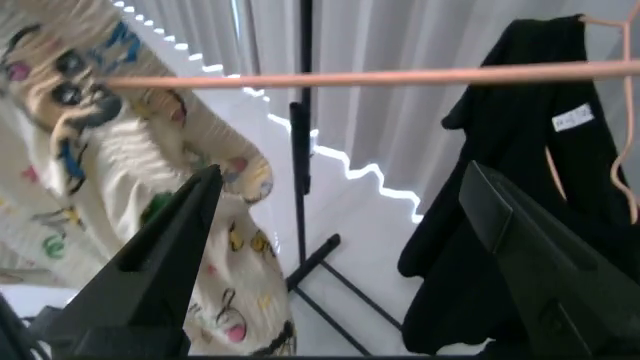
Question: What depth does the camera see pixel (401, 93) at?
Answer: 1.25 meters

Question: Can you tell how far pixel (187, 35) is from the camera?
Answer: 2.10 meters

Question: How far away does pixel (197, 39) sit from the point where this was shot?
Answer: 2.05 meters

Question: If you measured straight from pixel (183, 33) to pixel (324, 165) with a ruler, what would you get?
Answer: 1.41 meters

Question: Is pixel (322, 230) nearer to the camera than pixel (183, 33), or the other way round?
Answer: pixel (322, 230)

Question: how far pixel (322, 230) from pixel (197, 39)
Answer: 1.52 meters

